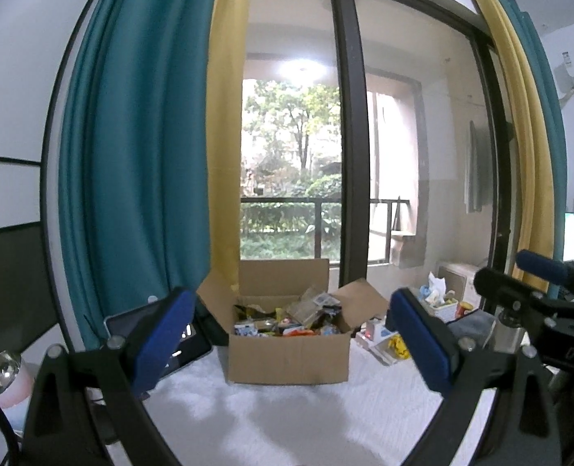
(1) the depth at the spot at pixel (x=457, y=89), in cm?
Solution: 80 centimetres.
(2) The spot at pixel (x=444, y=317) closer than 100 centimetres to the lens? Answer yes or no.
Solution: Yes.
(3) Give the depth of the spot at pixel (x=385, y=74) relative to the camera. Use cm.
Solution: 71 centimetres.
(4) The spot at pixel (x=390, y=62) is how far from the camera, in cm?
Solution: 70 centimetres.
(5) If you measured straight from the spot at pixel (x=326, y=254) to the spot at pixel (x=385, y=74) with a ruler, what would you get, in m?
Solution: 0.68 metres.
